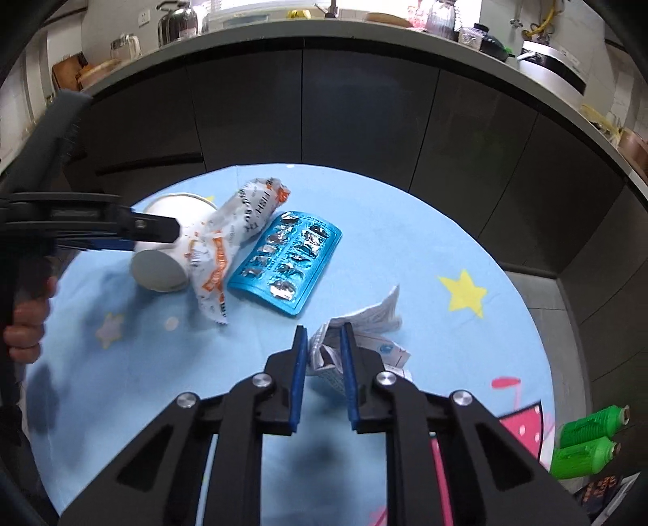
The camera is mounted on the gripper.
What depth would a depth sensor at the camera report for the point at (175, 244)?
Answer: 6 inches.
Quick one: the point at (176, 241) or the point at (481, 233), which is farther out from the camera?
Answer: The point at (481, 233).
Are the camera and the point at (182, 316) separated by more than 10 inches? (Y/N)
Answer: N.
